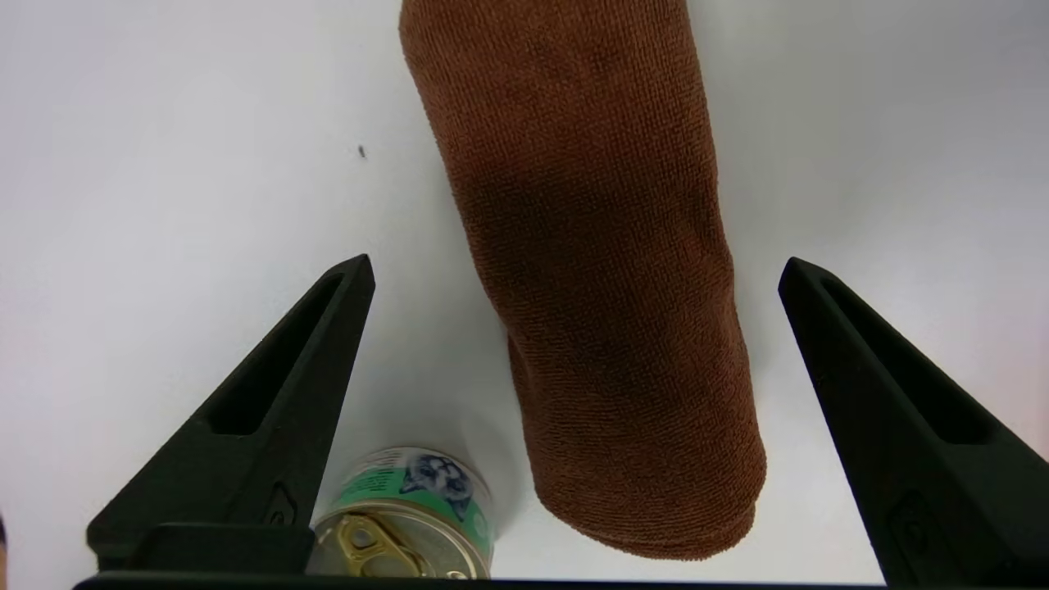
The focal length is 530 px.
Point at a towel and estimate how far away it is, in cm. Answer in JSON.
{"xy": [598, 270], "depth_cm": 12.3}
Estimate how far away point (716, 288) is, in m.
0.126
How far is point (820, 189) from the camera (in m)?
0.165
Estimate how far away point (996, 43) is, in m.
0.152
